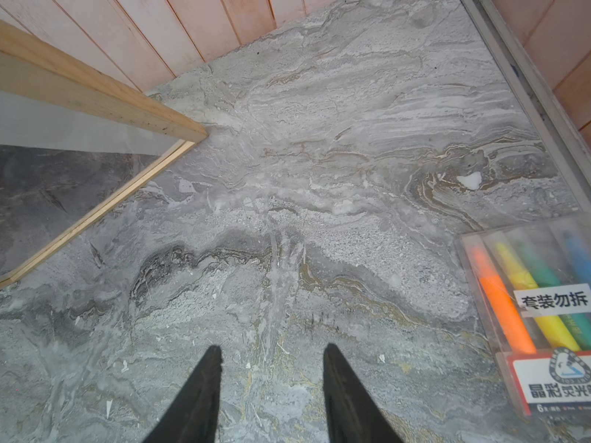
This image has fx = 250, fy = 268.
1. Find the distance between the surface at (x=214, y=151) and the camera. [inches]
14.4 inches
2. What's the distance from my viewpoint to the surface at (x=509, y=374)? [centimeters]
22.8 centimeters
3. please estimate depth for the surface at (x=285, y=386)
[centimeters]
26.6 centimeters
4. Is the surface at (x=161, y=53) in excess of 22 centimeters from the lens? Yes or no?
yes
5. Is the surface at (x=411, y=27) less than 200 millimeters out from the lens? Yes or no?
no
